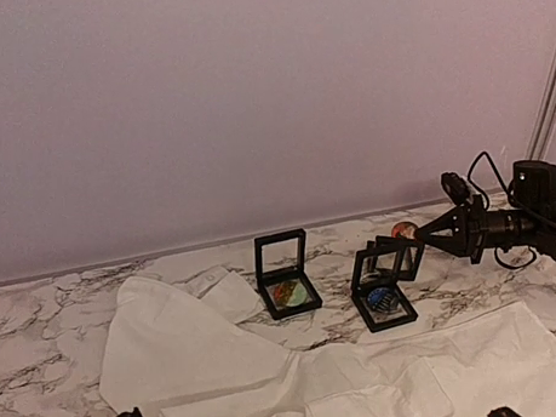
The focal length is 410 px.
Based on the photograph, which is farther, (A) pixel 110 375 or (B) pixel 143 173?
(B) pixel 143 173

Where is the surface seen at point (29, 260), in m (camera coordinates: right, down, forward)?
(-0.401, 0.078, 0.574)

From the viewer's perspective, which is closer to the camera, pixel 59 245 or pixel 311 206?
pixel 59 245

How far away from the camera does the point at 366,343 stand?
482mm

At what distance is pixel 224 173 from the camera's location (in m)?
0.611

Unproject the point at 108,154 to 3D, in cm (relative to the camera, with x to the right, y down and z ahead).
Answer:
(-23.7, -7.6, 53.5)

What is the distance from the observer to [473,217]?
1.750 feet

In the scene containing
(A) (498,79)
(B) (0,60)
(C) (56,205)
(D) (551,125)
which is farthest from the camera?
(D) (551,125)

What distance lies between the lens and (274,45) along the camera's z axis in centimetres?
52.7

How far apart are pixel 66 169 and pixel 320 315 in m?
0.406

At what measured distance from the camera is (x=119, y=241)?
613mm

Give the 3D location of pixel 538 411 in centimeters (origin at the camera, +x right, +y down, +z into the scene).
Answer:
(30.6, 24.0, 37.3)

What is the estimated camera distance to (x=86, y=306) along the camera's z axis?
0.526 meters

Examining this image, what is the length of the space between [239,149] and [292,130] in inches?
3.34

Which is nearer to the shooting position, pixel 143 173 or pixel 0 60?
pixel 0 60

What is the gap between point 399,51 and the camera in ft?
1.922

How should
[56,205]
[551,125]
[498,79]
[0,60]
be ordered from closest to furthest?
1. [0,60]
2. [56,205]
3. [498,79]
4. [551,125]

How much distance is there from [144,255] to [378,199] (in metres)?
0.423

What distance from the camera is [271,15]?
0.503 metres

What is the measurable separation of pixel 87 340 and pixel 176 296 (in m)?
0.141

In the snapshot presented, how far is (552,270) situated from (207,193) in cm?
59.5

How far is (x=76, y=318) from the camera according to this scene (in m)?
0.505

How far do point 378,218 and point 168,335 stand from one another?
1.379 ft
